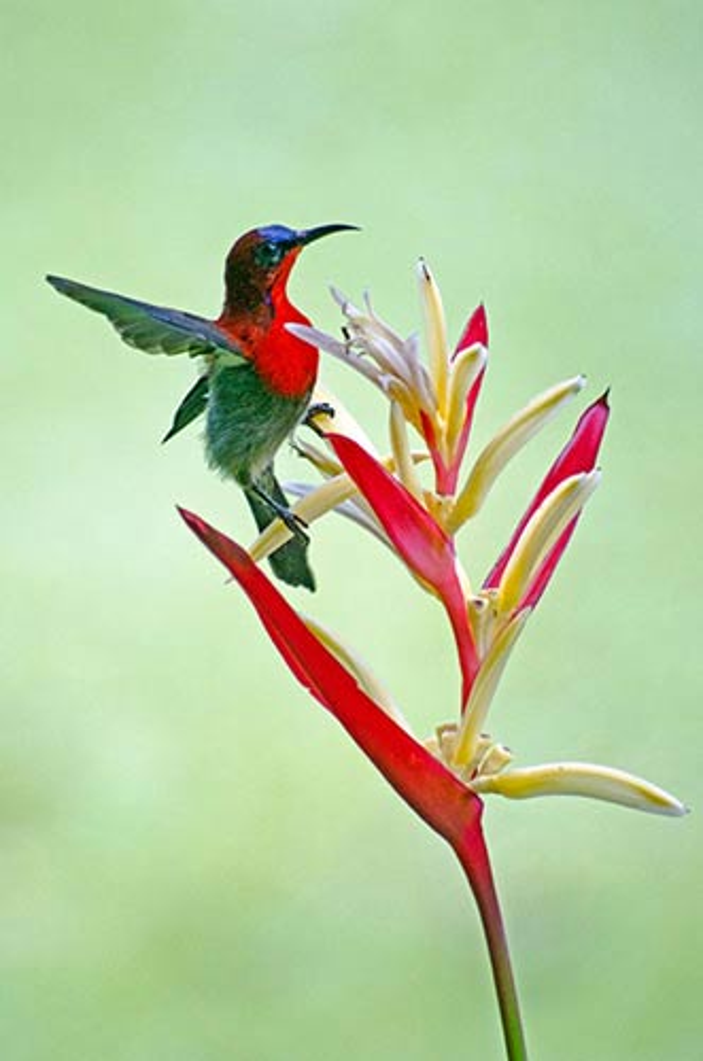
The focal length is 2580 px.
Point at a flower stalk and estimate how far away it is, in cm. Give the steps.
Position in the image: (430, 554)
Opposite edges: (423, 262), (512, 1057)
Size in pixels = √((512 − 423)² + (1057 − 262)²) = 800 px
Real size ≈ 19.7 cm
Depth = focal length × real size ÷ size in pixels = 2580 × 19.7 ÷ 800 = 63.5 cm
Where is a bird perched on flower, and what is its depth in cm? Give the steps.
Position in the image: (238, 370)
Opposite edges: (230, 251), (294, 582)
Size in pixels = √((294 − 230)² + (582 − 251)²) = 337 px
Real size ≈ 8.5 cm
Depth = focal length × real size ÷ size in pixels = 2580 × 8.5 ÷ 337 = 65.1 cm
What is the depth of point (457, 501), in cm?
63.3
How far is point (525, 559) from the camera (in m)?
0.64
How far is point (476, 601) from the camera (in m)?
0.63
